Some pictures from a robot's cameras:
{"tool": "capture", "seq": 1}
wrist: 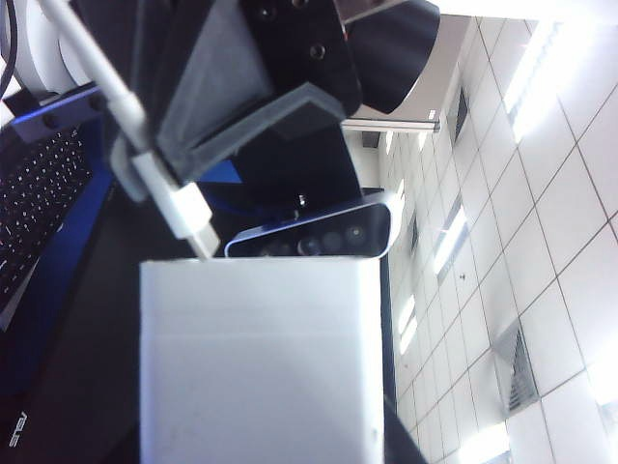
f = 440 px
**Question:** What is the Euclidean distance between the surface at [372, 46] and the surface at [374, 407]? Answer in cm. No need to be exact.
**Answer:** 19

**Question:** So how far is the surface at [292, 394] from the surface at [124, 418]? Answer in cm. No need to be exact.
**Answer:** 41

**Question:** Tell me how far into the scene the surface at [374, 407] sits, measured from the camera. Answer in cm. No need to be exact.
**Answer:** 8

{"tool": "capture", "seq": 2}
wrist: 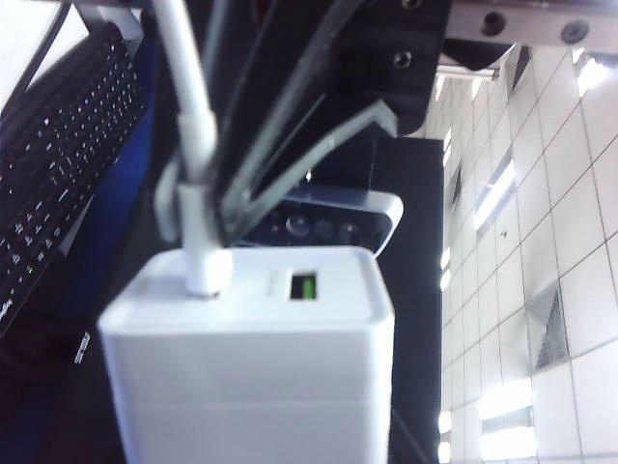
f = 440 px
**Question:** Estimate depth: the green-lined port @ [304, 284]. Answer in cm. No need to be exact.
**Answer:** 8

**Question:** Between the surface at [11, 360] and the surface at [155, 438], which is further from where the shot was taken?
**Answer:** surface at [11, 360]

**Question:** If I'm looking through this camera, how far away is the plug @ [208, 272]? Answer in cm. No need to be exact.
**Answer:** 8

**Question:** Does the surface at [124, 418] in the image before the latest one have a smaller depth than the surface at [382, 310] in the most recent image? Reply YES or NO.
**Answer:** NO

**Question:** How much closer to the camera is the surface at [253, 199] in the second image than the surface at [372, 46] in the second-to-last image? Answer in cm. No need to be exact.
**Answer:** 13

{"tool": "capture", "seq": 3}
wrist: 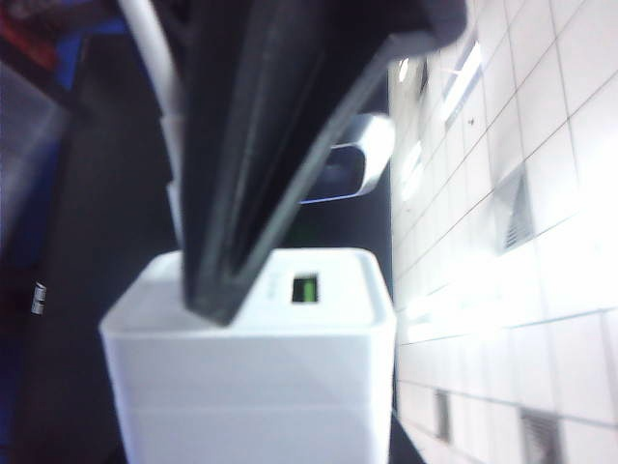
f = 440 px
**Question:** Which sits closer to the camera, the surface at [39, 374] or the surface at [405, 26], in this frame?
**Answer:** surface at [405, 26]

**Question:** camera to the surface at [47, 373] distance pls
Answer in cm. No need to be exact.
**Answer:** 44

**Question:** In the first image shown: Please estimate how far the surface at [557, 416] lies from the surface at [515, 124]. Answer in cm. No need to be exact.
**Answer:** 226

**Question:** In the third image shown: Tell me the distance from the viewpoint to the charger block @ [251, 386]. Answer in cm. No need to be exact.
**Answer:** 7

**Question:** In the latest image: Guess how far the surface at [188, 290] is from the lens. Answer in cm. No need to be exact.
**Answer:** 7

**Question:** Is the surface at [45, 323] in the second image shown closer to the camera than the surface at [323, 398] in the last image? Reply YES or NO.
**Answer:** NO

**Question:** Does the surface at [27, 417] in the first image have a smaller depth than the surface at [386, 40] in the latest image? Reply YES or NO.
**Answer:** NO

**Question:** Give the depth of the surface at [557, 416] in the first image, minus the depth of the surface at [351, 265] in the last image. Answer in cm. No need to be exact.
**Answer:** 272

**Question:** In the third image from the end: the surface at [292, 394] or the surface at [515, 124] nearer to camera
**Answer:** surface at [292, 394]

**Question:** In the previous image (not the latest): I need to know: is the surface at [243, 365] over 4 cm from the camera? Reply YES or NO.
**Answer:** YES

